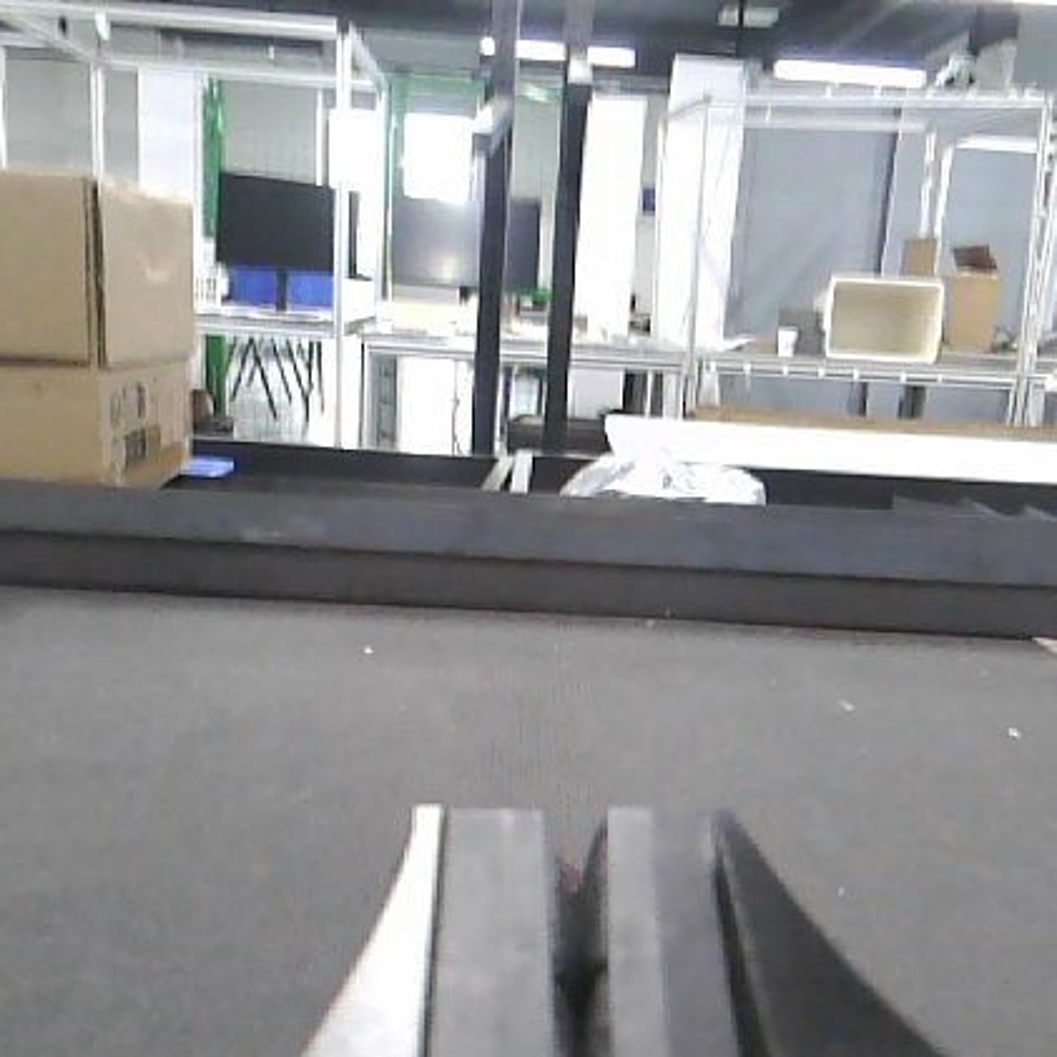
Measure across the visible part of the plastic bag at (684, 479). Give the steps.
Real span ≈ 24.5 cm
Edges: (579, 474), (762, 483)
Span in the image = √((762 − 579)² + (483 − 474)²) = 183 px
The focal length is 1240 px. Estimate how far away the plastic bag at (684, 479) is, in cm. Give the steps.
Depth = focal length × real span / span in the image = 1240 × 24.5 / 183 = 166.0 cm
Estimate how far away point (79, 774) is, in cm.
59.4
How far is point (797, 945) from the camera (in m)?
0.09
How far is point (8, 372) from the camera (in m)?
0.91
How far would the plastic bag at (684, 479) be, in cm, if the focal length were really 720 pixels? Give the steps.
Depth = focal length × real span / span in the image = 720 × 24.5 / 183 = 96.4 cm
